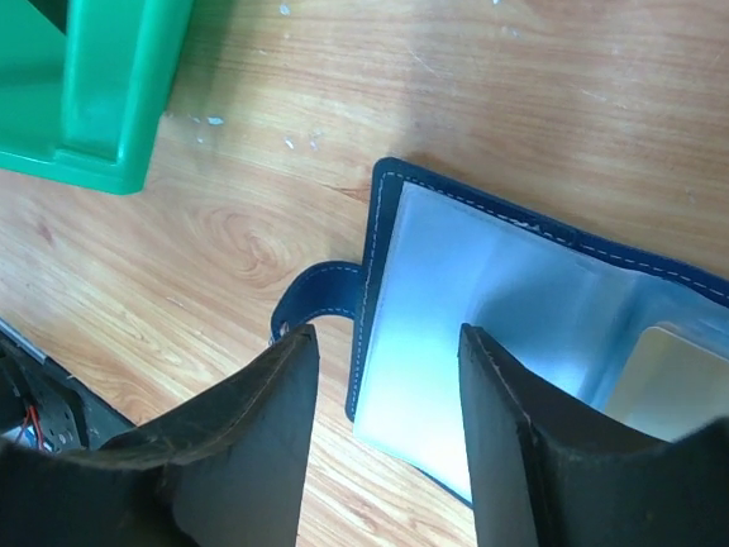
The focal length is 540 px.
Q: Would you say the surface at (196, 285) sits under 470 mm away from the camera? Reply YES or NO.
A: YES
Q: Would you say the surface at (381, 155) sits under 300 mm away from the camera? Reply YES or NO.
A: YES
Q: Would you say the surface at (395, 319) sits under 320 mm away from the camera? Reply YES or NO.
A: YES
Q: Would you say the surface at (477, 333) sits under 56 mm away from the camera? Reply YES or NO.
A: NO
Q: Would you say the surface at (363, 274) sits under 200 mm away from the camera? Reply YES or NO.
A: YES
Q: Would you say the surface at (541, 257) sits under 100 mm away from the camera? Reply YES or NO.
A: NO
